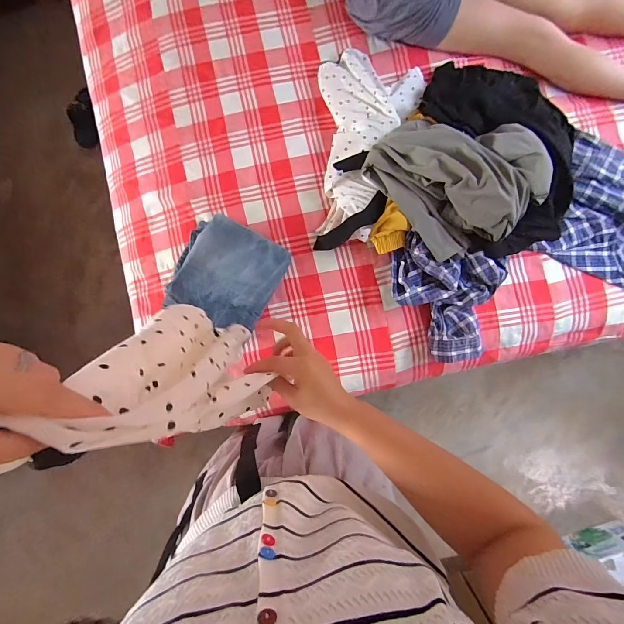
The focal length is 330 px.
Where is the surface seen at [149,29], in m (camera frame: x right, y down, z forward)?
(-0.450, -0.780, 0.925)

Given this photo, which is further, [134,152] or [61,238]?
[61,238]

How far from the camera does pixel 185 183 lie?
2.948ft

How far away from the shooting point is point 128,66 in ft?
3.063

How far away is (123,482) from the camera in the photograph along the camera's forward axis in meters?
1.457

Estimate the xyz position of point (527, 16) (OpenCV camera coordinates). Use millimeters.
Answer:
(550, -753, 855)

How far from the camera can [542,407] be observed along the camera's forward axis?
54.20 inches

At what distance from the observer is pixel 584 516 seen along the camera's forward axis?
1.326 metres

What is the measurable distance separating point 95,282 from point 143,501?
959 millimetres

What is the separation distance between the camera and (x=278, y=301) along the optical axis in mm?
870

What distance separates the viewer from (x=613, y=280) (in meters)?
0.846

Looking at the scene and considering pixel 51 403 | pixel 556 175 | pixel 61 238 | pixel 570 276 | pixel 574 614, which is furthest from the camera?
pixel 61 238

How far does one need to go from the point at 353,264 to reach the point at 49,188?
1.408 meters

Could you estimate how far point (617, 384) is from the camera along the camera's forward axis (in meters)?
1.283

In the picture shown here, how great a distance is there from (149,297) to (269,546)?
0.803 metres

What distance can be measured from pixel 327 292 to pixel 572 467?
131.7 cm

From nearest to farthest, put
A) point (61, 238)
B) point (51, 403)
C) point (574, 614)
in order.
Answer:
1. point (51, 403)
2. point (574, 614)
3. point (61, 238)

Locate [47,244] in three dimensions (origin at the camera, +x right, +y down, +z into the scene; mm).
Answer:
(-1136, -289, 1438)

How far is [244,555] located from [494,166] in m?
0.814

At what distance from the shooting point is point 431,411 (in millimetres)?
1444

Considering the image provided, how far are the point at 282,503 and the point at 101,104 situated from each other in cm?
116.1

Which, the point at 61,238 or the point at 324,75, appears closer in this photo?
the point at 324,75

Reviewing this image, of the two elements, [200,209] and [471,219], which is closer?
[471,219]
